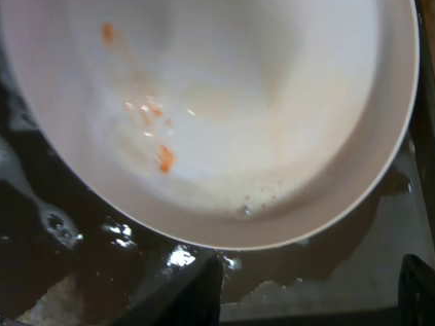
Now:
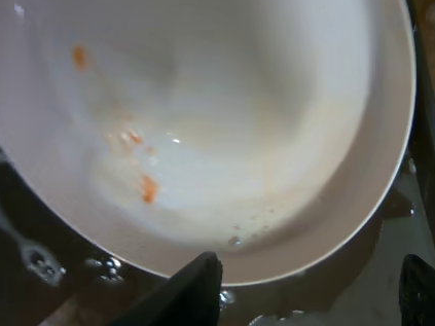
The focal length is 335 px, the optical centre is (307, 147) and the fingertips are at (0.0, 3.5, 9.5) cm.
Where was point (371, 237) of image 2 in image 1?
[370, 210]
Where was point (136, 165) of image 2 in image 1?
[154, 136]
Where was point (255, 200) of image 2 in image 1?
[264, 171]
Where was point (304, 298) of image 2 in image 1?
[305, 266]
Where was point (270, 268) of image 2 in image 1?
[275, 236]
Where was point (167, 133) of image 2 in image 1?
[183, 105]
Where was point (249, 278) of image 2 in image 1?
[255, 244]
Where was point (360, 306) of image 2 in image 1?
[357, 277]
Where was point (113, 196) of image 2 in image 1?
[132, 166]
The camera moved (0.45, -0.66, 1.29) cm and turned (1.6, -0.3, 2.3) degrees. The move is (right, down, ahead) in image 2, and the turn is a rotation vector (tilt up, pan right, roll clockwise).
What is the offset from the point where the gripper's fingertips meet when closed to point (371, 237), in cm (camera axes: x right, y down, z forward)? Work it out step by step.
Match in image 1: (370, 210)
Lens distortion: small
Without the rotation = (370, 210) rotated by (-1.6, 0.3, -2.3) degrees = (375, 217)
Disparity in y = 217 − 237 = -20 px
Pixels from centre = 217 − 147 = 70 px
Depth = (focal length × move down − pixels from centre × move ahead) / disparity = (335 × (-0.66) − 70 × 1.29) / (-20) = (-221.1 − 90.3) / (-20) = -311.4 / (-20) = 15.6 cm
Right of the camera = (x − centre x) × depth / focal length = (371 − 307) × 15.6 / 335 = 3.0 cm
Down from the camera = (y − centre y) × depth / focal length = (237 − 147) × 15.6 / 335 = 4.2 cm
From the fingertips = (right, down, depth) − fingertips = (3.0, 4.2, 15.6) − (0.0, 3.5, 9.5) = (3.0, 0.7, 6.1) cm
Is that point where the fingertips would close? no
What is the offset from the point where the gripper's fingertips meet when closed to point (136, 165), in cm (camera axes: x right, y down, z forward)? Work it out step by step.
Match in image 1: (154, 136)
Lens distortion: small
Without the rotation = (154, 136) rotated by (-1.6, 0.3, -2.3) degrees = (156, 151)
Disparity in x = 156 − 136 = 20 px
Pixels from centre = 156 − 307 = -151 px
Depth = (focal length × move right − pixels from centre × move ahead) / disparity = (335 × 0.45 − (-151) × 1.29) / 20 = (150.75 − (-194.79)) / 20 = 345.54 / 20 = 17.3 cm
Right of the camera = (x − centre x) × depth / focal length = (136 − 307) × 17.3 / 335 = -8.8 cm
Down from the camera = (y − centre y) × depth / focal length = (165 − 147) × 17.3 / 335 = 0.9 cm
From the fingertips = (right, down, depth) − fingertips = (-8.8, 0.9, 17.3) − (0.0, 3.5, 9.5) = (-8.8, -2.6, 7.8) cm
Is that point where the fingertips would close? no
